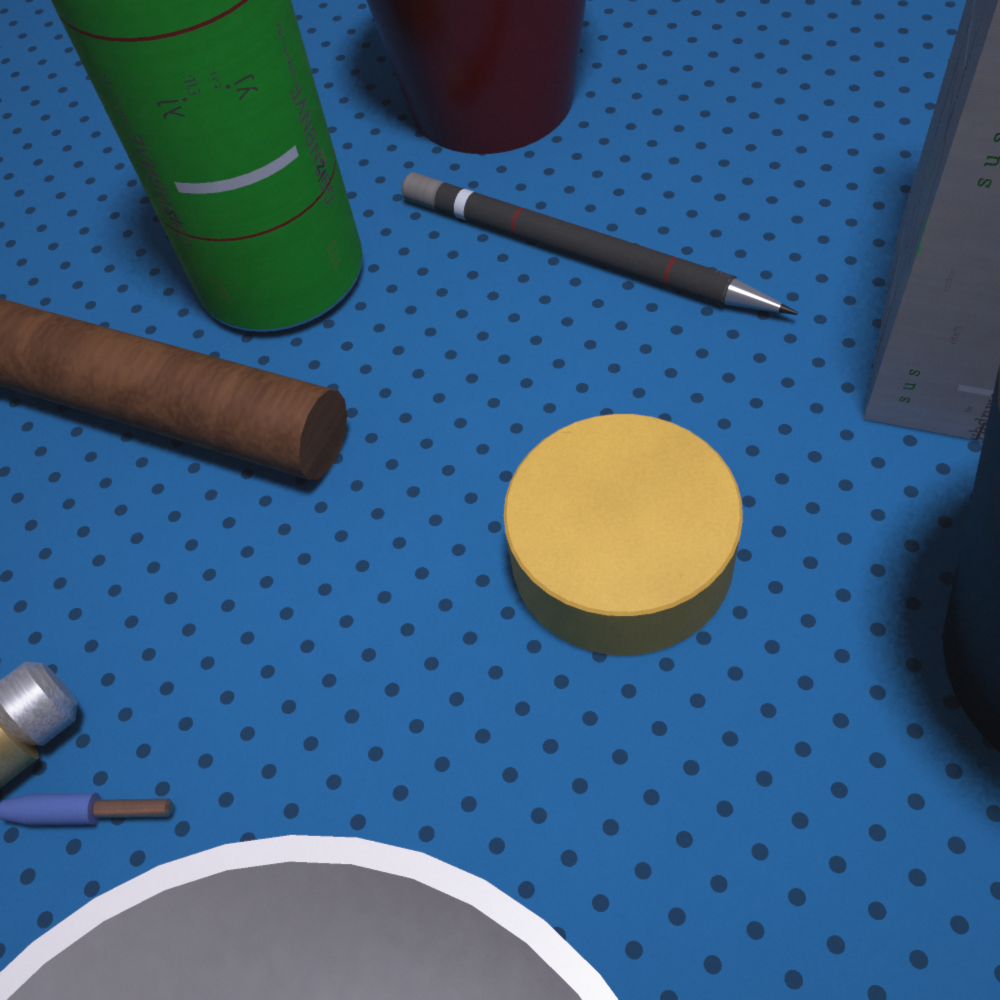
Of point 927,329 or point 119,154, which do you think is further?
point 119,154

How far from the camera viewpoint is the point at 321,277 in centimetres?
30.3

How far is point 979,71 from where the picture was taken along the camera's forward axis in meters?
0.189

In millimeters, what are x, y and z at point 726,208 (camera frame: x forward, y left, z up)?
(325, -71, 91)

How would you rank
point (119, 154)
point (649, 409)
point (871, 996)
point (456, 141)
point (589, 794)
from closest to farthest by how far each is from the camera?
1. point (871, 996)
2. point (589, 794)
3. point (649, 409)
4. point (456, 141)
5. point (119, 154)

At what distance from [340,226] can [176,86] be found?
2.71 inches

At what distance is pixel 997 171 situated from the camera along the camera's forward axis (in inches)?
8.04

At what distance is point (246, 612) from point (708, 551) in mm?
117

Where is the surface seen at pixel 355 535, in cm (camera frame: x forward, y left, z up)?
(27.5, 3.8, -0.9)

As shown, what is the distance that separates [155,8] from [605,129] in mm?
168

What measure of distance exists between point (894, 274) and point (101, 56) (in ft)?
0.680

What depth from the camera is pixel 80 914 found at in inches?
4.71

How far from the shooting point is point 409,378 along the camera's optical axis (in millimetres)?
302

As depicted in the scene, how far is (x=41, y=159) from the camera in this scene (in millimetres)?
373

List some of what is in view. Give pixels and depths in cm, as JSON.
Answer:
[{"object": "cylinder", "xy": [623, 533], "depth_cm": 24.1}, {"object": "plug", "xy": [78, 808], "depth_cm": 23.5}]

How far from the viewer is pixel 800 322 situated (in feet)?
0.978

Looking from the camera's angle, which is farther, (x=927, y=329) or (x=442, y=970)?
(x=927, y=329)

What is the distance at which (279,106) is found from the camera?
0.846ft
